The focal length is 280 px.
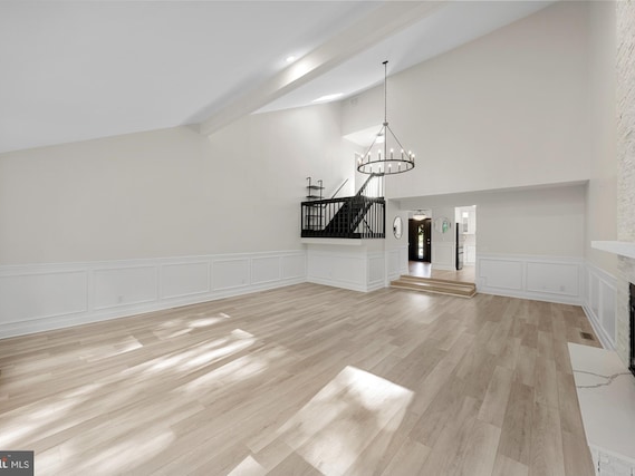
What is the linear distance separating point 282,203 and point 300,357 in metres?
4.85

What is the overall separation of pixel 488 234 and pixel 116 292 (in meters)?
7.88

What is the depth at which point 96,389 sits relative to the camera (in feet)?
8.36

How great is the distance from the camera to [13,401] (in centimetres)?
234

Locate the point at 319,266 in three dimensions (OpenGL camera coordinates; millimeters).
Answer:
(54, -827, -7908)

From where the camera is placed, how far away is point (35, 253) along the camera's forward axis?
3.92 m

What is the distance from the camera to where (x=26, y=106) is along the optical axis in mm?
2431

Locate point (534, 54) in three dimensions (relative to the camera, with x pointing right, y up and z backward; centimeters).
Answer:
(422, 360, -548)

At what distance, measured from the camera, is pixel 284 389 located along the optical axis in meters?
2.57

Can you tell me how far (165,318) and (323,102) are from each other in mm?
7015

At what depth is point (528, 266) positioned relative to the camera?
20.3 ft

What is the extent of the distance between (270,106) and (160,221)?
134 inches

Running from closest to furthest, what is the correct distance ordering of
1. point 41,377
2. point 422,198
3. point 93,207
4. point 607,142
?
point 41,377 < point 607,142 < point 93,207 < point 422,198

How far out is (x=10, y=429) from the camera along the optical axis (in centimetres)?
200

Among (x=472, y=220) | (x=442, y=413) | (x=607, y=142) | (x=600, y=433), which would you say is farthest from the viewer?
(x=472, y=220)

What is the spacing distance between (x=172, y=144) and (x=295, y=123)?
364 centimetres

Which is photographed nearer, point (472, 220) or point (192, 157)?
point (192, 157)

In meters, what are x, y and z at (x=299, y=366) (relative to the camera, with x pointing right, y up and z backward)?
(-0.20, -1.41, -3.03)

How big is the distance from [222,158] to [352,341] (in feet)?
15.4

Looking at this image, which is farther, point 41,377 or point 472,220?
point 472,220

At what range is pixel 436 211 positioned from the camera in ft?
33.7

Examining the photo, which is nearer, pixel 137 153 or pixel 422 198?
pixel 137 153

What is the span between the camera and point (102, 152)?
444cm
